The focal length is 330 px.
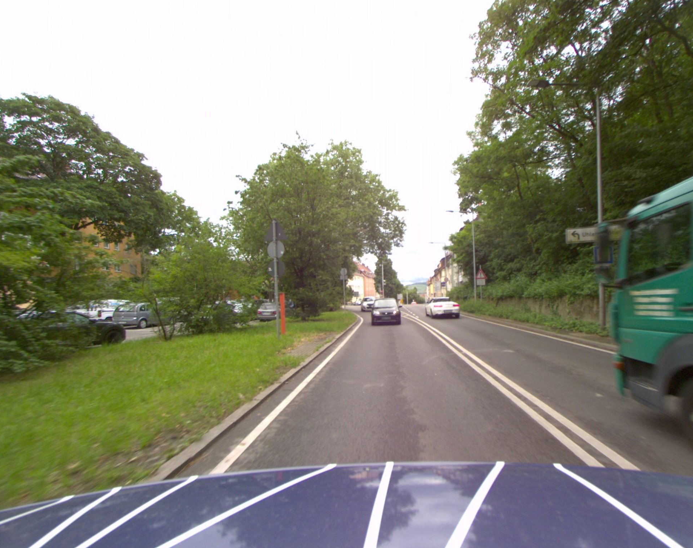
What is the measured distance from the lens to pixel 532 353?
7740 mm

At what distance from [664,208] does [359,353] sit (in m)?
10.7

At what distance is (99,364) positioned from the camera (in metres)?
8.40

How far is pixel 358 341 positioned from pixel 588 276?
11.2 meters

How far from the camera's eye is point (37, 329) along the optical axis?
8.48 m

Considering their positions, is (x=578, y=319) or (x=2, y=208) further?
(x=578, y=319)

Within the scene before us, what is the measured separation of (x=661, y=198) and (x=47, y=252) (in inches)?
673

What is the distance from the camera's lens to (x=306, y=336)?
1320 cm

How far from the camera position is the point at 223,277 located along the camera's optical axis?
13.3m

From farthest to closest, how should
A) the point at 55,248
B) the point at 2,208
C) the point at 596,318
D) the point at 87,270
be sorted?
1. the point at 596,318
2. the point at 87,270
3. the point at 55,248
4. the point at 2,208

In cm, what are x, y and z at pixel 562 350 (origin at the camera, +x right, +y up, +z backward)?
(586, -205, -793)

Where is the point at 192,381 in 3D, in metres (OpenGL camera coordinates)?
(-2.85, -2.06, -6.55)

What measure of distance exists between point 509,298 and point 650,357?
534 inches

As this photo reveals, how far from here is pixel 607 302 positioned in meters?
10.1

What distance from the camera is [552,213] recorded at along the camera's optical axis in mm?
15458

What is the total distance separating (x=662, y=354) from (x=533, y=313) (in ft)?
26.9

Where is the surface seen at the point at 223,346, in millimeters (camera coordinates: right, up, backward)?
(-3447, -2151, -9973)

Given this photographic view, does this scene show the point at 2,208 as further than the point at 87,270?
No

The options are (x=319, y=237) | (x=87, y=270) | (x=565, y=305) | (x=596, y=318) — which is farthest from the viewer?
(x=319, y=237)

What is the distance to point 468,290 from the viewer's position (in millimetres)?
31204

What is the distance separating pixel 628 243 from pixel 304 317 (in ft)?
52.3

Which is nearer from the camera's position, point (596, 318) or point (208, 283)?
point (596, 318)

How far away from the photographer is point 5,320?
770 cm
